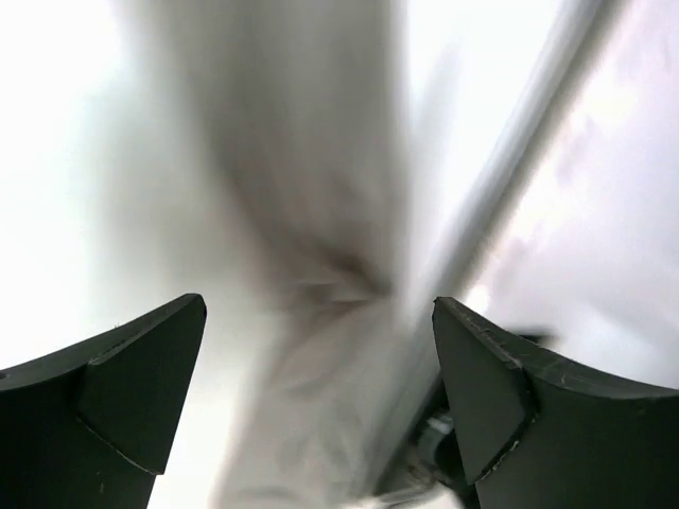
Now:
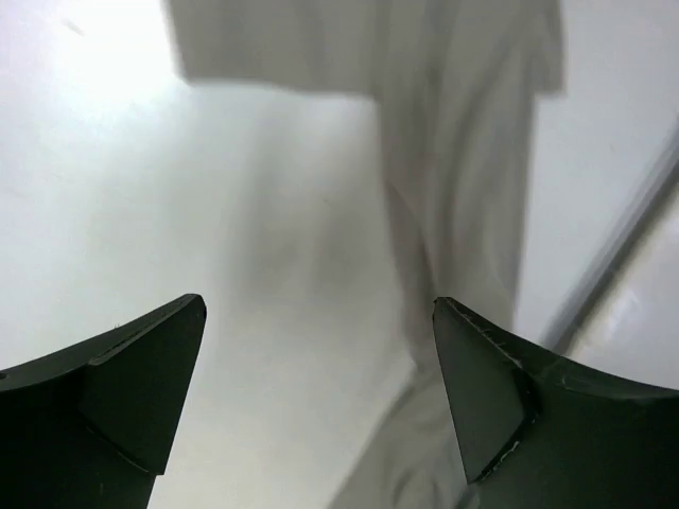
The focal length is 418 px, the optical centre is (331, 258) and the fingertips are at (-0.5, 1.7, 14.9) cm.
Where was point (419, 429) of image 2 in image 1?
[293, 394]
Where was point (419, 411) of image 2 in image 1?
[299, 373]
